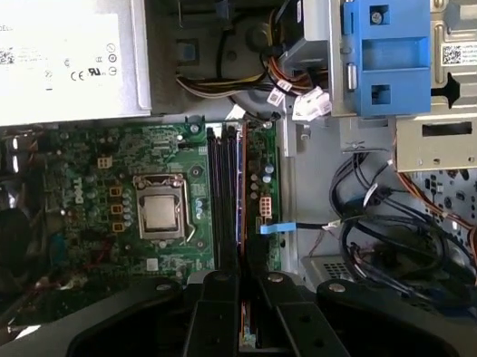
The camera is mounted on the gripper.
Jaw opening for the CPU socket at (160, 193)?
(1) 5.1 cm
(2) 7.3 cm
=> 1
